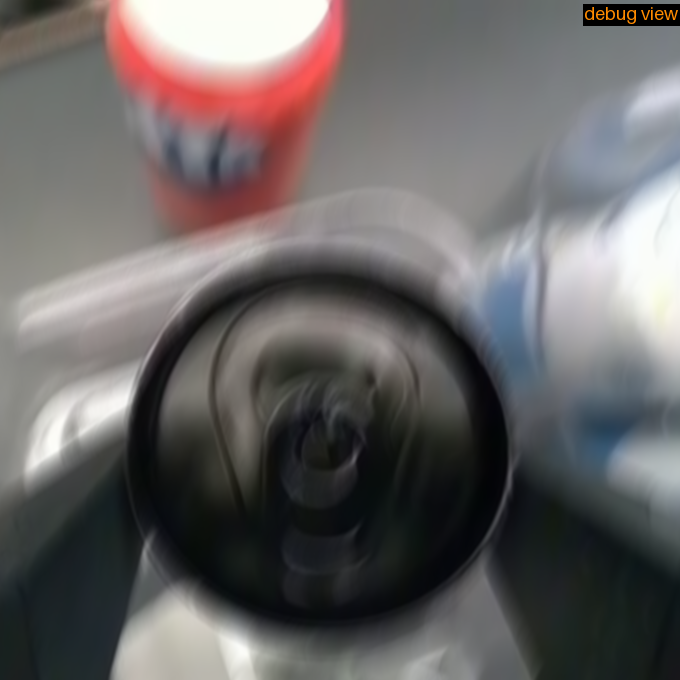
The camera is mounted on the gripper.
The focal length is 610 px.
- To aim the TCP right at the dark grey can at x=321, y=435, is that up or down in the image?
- up
